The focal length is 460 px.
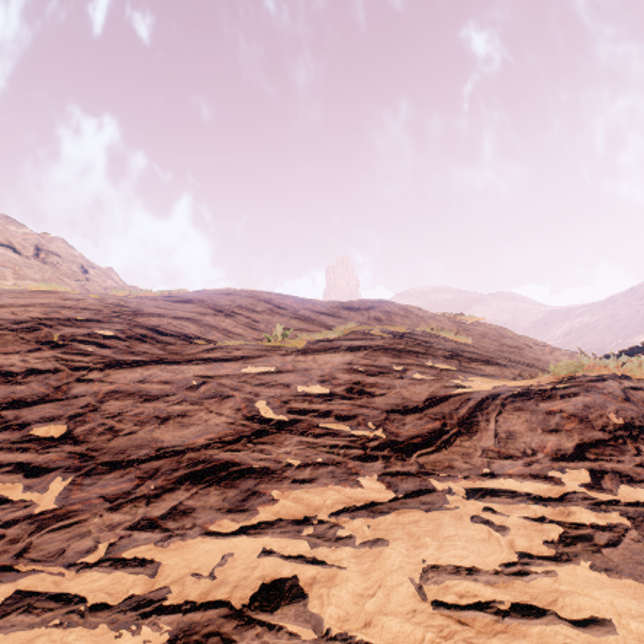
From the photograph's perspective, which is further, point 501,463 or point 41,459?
point 41,459

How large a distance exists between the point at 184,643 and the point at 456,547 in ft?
5.03

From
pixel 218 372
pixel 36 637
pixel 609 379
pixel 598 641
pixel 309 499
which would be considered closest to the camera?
pixel 598 641

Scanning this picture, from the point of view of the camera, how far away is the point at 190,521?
3.50m

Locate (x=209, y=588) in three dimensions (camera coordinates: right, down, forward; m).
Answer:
(-0.61, 1.46, 2.69)

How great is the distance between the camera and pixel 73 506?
152 inches

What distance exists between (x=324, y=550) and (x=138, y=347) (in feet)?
20.8

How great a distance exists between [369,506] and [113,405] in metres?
3.79

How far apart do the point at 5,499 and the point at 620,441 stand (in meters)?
5.39

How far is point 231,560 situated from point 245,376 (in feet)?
12.6

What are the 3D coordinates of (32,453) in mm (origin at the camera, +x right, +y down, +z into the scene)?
(-2878, 1301, 4903)

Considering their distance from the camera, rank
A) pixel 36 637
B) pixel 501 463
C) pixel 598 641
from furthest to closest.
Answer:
pixel 501 463 > pixel 36 637 > pixel 598 641

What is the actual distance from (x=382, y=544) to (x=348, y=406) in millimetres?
2789

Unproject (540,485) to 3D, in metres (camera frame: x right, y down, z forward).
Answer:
(1.76, 1.31, 3.72)

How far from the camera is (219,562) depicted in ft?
9.65

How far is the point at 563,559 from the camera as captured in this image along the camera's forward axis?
2.63 metres

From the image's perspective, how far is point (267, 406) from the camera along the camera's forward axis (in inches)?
225

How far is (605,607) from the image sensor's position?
2212 millimetres

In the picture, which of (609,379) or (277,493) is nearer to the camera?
(277,493)

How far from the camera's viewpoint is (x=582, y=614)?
216 centimetres

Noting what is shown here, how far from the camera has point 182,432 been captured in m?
5.17

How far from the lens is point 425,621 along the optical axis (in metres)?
2.18

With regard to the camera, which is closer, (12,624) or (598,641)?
(598,641)
